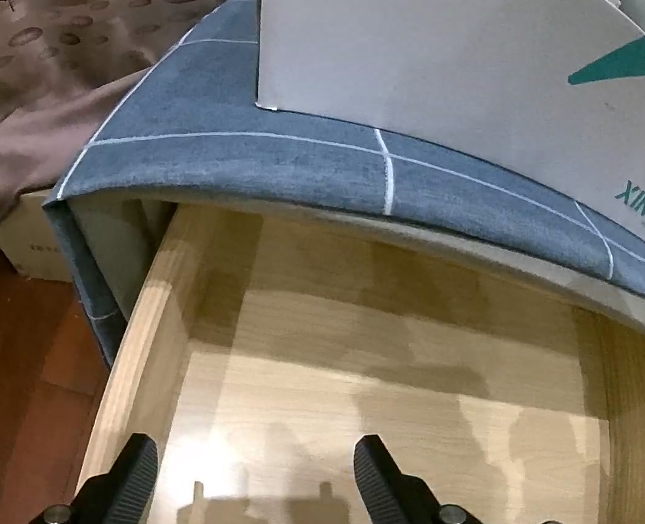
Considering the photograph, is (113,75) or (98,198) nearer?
(98,198)

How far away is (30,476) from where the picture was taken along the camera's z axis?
37.0cm

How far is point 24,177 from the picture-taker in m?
0.39

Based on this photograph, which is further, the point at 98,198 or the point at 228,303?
the point at 228,303

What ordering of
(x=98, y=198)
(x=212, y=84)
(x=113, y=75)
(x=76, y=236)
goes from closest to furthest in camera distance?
(x=98, y=198) → (x=76, y=236) → (x=212, y=84) → (x=113, y=75)

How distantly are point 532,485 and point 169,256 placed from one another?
30.3 centimetres

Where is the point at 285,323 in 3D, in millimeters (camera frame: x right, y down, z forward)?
(-26, 42, 260)

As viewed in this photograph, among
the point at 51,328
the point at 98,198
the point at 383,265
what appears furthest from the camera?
the point at 51,328

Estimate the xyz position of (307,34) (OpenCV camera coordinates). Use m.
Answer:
(-0.001, -0.098, 0.141)

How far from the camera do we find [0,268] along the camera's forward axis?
569 mm

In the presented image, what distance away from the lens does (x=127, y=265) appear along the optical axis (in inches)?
7.52

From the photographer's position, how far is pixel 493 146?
0.576 feet

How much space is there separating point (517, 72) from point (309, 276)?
20.5 cm

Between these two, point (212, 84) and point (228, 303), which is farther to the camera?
point (228, 303)

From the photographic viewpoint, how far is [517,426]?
0.816 feet

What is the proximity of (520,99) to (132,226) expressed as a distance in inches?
8.05

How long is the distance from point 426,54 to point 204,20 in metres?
0.20

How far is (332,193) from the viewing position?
5.31 inches

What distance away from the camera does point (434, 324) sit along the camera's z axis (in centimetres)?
28.6

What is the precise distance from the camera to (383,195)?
0.14 meters

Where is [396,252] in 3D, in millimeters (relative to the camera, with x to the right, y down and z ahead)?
(63, -9, 320)

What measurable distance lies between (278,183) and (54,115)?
50.6 cm

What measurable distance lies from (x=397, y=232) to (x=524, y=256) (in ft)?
0.20
